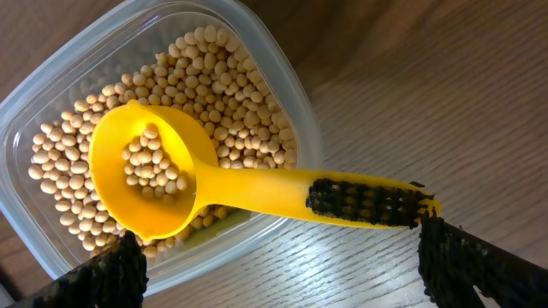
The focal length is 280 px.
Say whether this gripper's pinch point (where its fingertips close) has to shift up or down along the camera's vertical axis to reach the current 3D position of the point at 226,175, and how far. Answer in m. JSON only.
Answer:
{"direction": "up", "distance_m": 0.025}

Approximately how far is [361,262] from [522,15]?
17.6 centimetres

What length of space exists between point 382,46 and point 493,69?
64mm

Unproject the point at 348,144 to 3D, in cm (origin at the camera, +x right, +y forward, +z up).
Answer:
(5.0, 18.1, 0.5)

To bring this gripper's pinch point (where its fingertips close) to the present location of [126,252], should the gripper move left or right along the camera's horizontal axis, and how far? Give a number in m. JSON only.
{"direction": "left", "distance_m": 0.045}

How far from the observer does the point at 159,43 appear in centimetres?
13.5

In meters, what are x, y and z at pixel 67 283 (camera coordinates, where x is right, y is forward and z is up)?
(-0.047, 0.064, -0.030)

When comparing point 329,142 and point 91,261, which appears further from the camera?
point 329,142

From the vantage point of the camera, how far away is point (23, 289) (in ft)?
0.832

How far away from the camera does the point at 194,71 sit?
0.146 m

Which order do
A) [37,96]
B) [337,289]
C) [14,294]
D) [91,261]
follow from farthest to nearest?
[14,294], [337,289], [37,96], [91,261]

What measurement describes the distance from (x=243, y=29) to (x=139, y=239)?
0.410ft

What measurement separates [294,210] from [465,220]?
0.437 feet

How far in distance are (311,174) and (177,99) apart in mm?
83

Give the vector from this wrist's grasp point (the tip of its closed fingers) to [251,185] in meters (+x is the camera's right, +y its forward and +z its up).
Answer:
(-0.008, 0.024, 0.021)

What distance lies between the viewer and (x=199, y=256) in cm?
13.7

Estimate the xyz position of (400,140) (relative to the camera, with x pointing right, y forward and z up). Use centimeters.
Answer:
(8.2, 17.6, 0.8)

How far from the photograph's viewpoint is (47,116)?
14.6 centimetres

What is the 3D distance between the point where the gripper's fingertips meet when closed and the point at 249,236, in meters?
0.037

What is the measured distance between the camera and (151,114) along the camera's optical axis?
5.11 inches

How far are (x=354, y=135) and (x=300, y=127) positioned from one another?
0.076 m

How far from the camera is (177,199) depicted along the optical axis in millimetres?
151

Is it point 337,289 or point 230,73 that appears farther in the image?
point 337,289

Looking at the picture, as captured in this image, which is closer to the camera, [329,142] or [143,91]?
[143,91]

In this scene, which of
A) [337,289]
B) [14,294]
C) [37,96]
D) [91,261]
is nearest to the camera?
[91,261]

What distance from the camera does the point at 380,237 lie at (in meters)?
0.192

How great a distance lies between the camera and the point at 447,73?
16.3 cm
